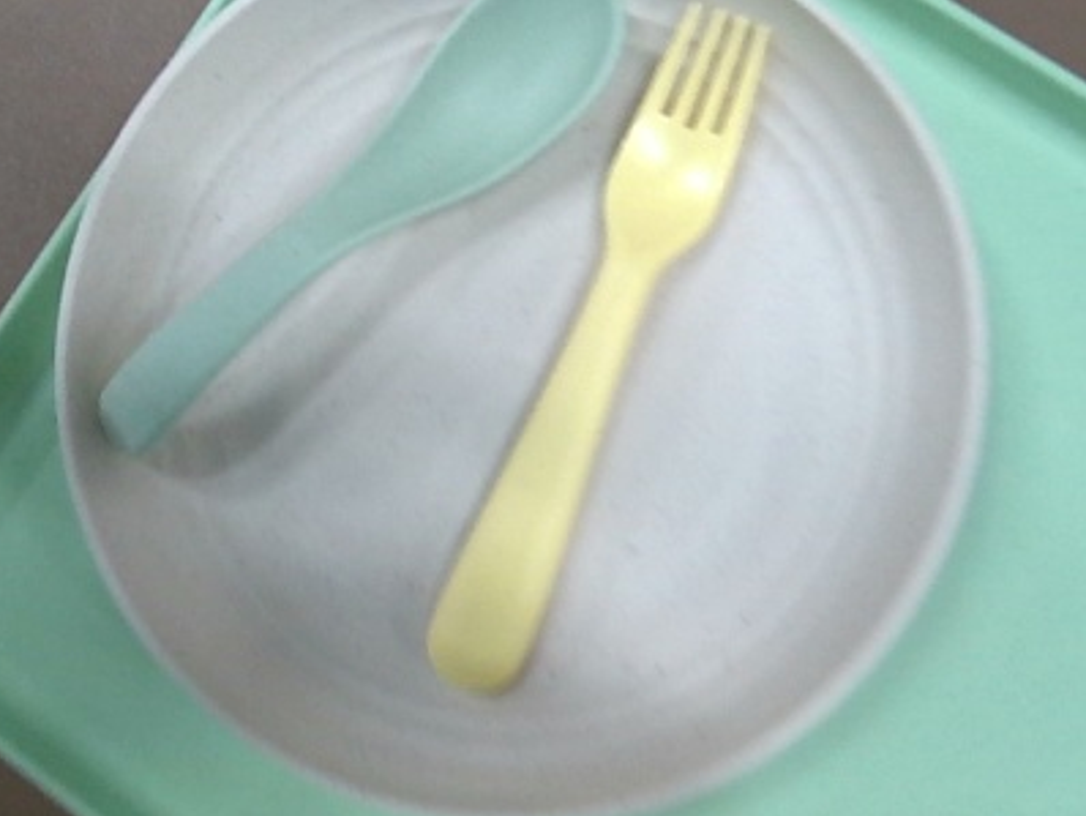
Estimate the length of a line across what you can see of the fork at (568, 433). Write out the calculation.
Actual span ≈ 16.3 cm
Edge pixels: (467, 688), (736, 13)
Span in pixels = √((736 - 467)² + (688 - 13)²) = 727 px
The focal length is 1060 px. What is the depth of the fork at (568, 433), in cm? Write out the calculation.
Distance = focal length × actual span / span in pixels = 1060 × 16.3 / 727 = 23.8 cm
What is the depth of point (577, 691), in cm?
24.5
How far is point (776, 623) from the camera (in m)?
0.241
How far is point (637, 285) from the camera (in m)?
0.240
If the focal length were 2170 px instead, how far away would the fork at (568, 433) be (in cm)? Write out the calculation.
Distance = focal length × actual span / span in pixels = 2170 × 16.3 / 727 = 48.7 cm
